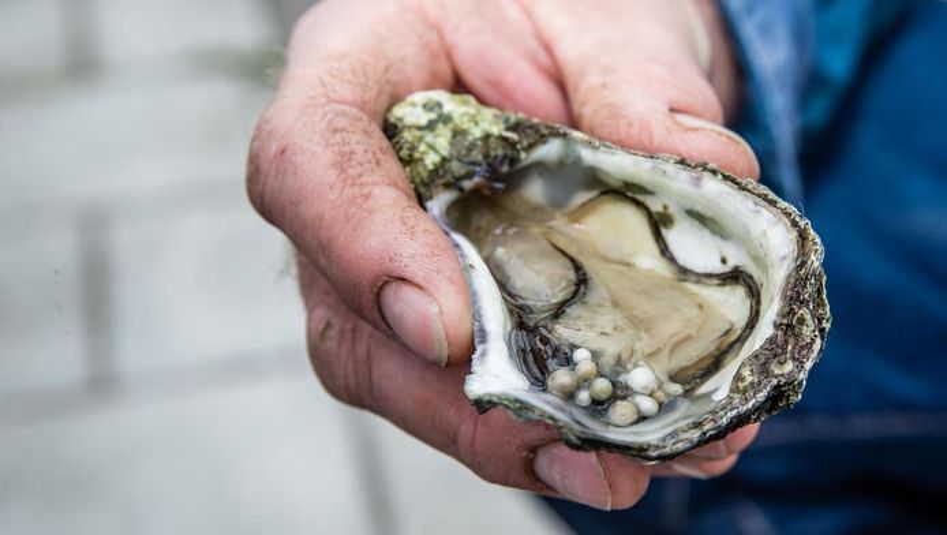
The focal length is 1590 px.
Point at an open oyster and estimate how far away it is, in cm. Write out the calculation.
Location: (614, 280)
Edges: (385, 128), (798, 391)
Size in the image = √((798 - 385)² + (391 - 128)²) = 490 px
Actual size ≈ 9.8 cm
Depth = focal length · actual size / size in the image = 1590 · 9.8 / 490 = 31.8 cm
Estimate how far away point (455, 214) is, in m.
0.340
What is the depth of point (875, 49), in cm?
42.8
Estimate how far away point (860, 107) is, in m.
0.415
